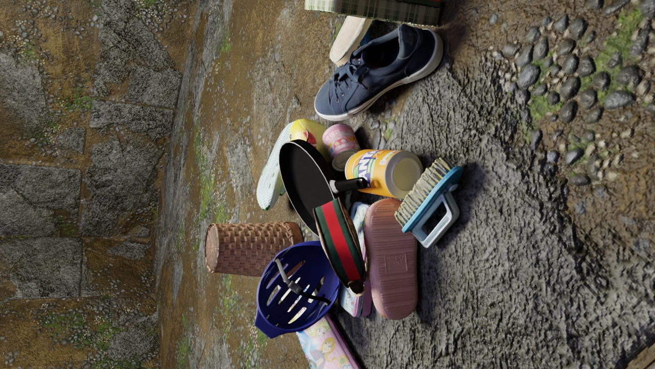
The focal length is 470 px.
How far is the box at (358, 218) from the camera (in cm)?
89.8
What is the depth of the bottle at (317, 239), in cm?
103.8
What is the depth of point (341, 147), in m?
0.923
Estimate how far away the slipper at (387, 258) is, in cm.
78.6
